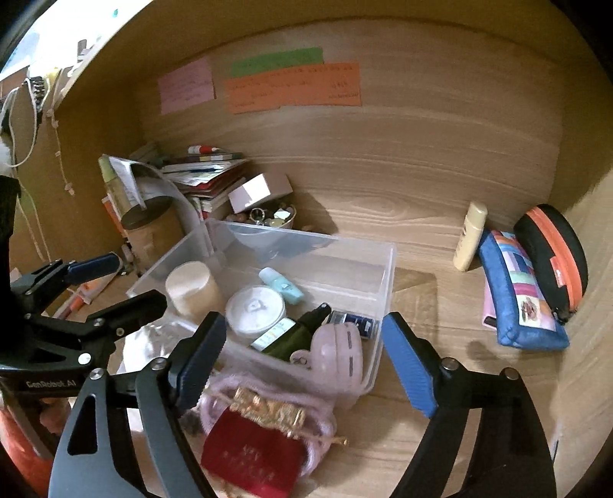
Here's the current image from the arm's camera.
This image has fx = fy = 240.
what depth is the spot at (357, 82) at
(1) 0.242 meters
(2) 0.121 meters

1

Distance of the spot at (367, 135) from camera < 0.1 meters?
(1) Yes
(2) No

2

If you stretched a string from the spot at (367, 135) straight to the spot at (403, 356), how long would it be?
(1) 0.028 meters
(2) 0.133 meters
(3) 0.061 meters
(4) 0.290 meters

4

In the actual world, the spot at (338, 128) is how far from the spot at (225, 81)?
(1) 0.202 meters
(2) 0.114 meters

1

In this picture, how far from the camera is the spot at (448, 274)?
(1) 0.293 meters
(2) 0.161 meters

1

